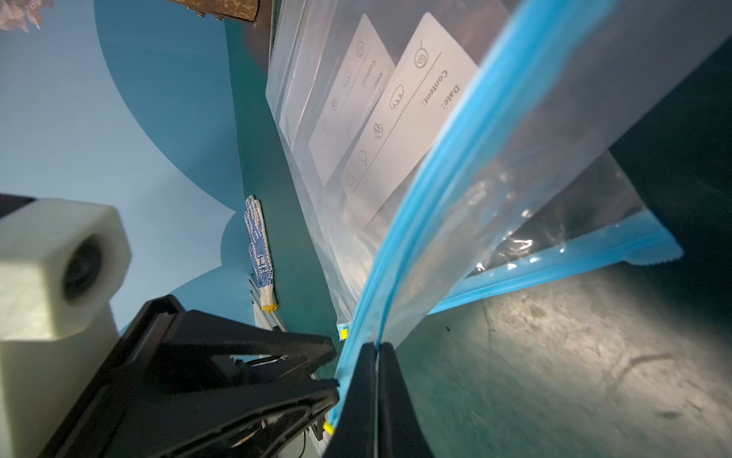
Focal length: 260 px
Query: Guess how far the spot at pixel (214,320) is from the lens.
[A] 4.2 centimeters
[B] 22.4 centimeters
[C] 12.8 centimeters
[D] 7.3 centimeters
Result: [C] 12.8 centimeters
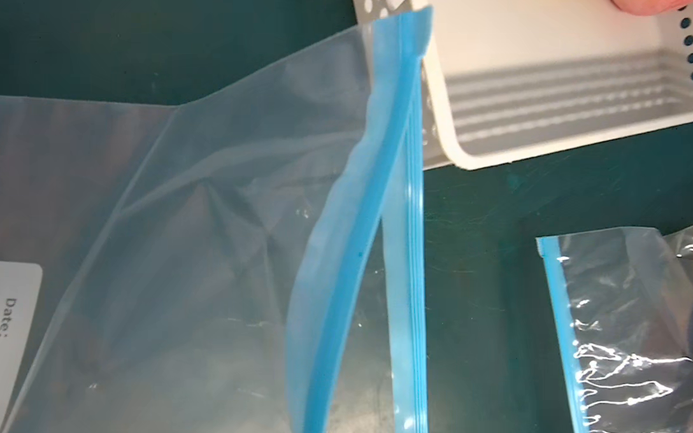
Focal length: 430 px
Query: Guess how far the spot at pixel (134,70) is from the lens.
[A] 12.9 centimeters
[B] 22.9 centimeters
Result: [B] 22.9 centimeters
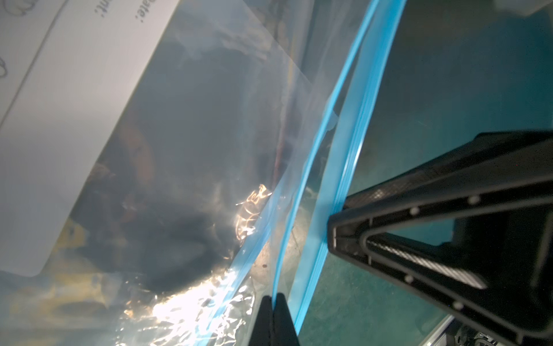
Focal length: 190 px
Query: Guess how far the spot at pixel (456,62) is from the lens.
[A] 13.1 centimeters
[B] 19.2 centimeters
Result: [B] 19.2 centimeters
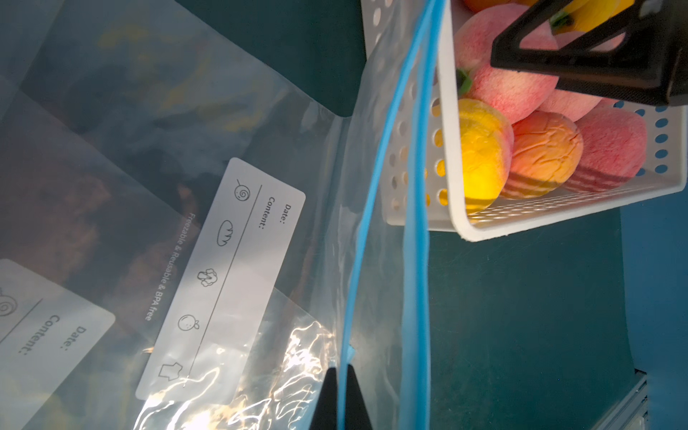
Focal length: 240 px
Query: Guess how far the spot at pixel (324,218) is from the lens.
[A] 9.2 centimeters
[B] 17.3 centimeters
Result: [B] 17.3 centimeters
